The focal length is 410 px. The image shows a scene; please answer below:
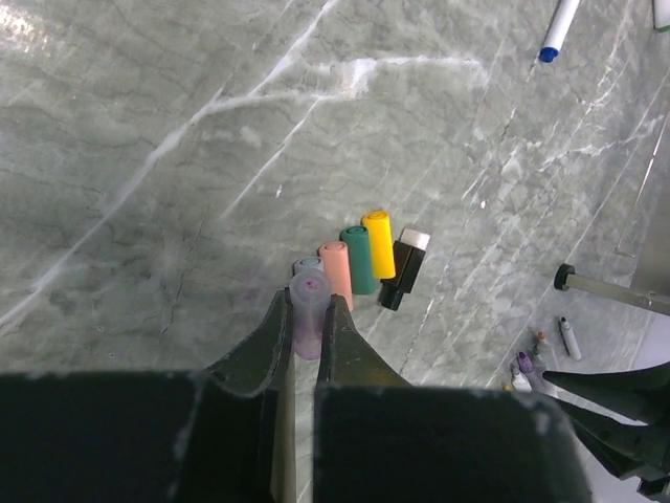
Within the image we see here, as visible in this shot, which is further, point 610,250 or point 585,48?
point 610,250

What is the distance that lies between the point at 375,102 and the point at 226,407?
0.516 feet

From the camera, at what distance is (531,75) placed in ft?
0.796

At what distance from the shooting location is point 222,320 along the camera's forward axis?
15.7 centimetres

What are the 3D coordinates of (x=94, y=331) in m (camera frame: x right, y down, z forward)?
(-0.076, 0.025, 0.129)

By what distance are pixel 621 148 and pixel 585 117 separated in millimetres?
91

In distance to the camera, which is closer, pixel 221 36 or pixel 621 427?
pixel 221 36

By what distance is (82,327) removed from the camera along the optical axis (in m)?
0.126

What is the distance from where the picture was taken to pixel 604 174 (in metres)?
0.353

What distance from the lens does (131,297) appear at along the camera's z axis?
0.133 m

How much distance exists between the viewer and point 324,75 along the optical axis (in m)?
0.156

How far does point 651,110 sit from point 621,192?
80mm

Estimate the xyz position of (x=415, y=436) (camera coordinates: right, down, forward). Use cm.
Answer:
(0.6, 1.4, 3.2)

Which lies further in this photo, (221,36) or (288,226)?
(288,226)

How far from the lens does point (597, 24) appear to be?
27.6 centimetres

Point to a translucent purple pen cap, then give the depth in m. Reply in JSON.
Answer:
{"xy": [310, 296], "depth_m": 0.128}

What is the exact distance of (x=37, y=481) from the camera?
3.0 centimetres

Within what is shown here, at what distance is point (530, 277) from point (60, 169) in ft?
1.005
